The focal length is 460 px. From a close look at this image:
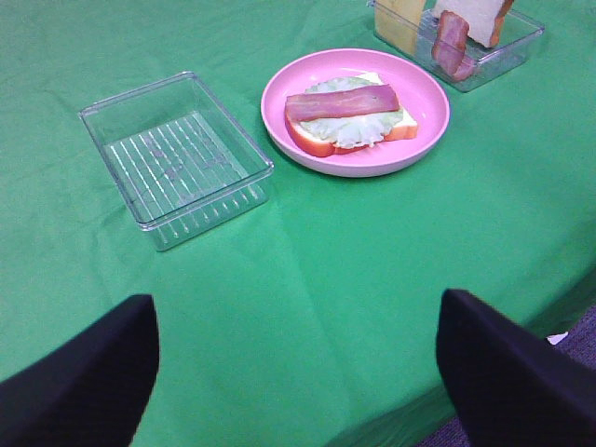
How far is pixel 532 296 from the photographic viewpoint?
396 mm

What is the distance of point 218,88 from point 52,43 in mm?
275

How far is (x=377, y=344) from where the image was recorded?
14.54 inches

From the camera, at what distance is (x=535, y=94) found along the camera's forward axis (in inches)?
22.54

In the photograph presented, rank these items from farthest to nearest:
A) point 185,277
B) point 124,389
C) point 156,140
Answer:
point 156,140 → point 185,277 → point 124,389

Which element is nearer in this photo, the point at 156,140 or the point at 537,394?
the point at 537,394

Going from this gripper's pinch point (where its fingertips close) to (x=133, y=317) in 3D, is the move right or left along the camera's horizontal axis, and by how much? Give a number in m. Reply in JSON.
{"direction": "left", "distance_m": 0.036}

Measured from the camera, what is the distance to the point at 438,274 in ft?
1.34

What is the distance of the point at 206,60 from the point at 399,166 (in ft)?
1.06

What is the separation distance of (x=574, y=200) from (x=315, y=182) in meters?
0.26

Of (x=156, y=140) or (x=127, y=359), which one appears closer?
(x=127, y=359)

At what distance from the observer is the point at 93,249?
0.43 m

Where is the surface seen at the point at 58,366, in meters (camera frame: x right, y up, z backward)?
(-0.042, -0.029, -0.083)

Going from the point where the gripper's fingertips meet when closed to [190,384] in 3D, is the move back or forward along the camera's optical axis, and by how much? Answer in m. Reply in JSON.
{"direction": "forward", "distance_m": 0.230}

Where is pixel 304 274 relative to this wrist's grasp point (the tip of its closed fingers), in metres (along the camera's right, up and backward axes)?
(0.008, -0.032, -0.290)

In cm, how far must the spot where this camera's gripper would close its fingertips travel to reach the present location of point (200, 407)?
25.9

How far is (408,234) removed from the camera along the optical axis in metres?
0.44

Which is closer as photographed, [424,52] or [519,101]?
[519,101]

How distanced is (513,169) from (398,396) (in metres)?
0.28

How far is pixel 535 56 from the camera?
626 millimetres

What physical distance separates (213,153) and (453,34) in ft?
1.02

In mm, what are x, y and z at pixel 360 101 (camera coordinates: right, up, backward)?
(73, 115, -519)

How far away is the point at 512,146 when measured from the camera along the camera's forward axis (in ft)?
1.69

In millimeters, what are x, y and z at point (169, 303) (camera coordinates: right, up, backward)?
(-108, -86, -394)

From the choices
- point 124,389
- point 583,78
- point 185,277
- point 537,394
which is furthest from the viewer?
point 583,78

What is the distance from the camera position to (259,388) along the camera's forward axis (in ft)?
1.14

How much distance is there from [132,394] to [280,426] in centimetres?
25.7
